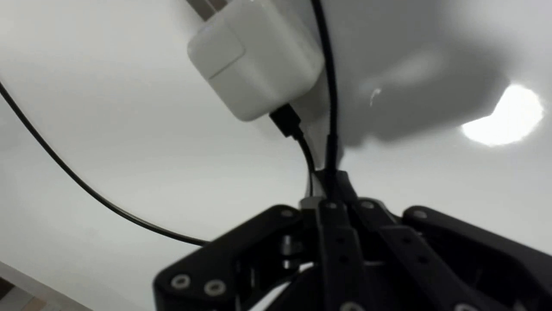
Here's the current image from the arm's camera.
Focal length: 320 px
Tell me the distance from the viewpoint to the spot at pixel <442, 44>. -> 13.0 cm
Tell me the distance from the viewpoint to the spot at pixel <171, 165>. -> 23.2 cm
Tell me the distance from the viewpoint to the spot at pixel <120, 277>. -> 40.1 cm
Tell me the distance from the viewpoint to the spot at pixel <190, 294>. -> 8.1 cm
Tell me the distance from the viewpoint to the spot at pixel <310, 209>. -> 13.2 cm
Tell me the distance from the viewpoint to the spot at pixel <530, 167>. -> 15.0 cm
